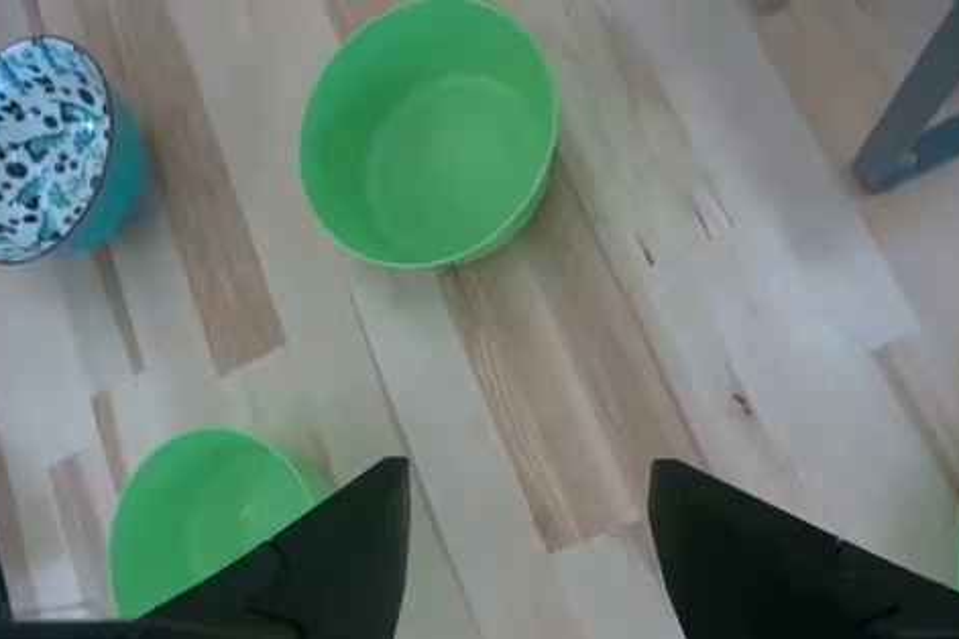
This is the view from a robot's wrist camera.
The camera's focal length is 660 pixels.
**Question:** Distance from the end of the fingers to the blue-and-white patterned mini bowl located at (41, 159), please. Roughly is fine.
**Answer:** Approximately 16 inches

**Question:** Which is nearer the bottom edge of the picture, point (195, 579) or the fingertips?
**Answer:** Point (195, 579)

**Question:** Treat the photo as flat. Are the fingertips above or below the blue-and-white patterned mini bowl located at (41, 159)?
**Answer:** Below

